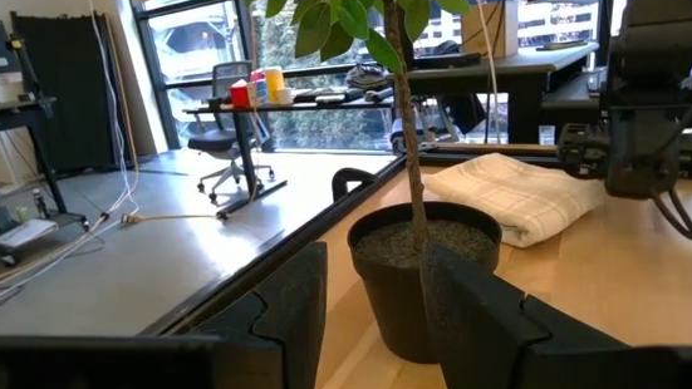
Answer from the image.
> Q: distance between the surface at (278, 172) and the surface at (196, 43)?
I get 174 centimeters.
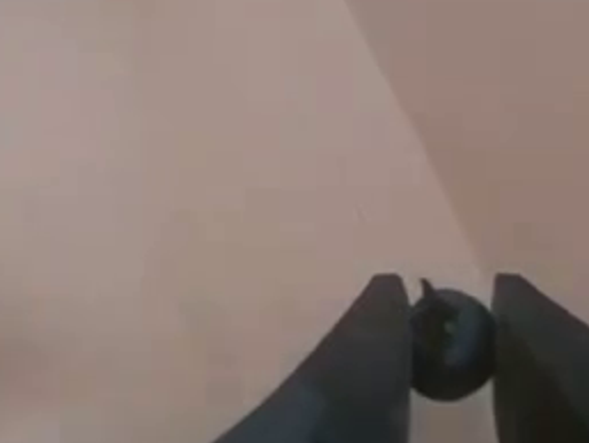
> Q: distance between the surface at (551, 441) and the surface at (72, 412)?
I get 8 centimeters.
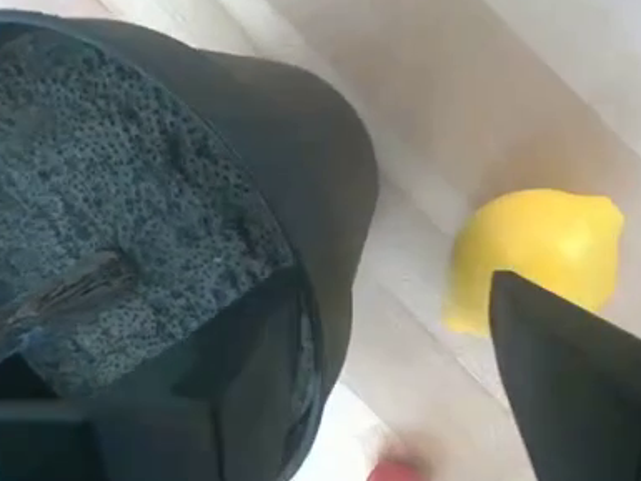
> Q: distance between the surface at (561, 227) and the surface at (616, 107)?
I get 5 centimeters.
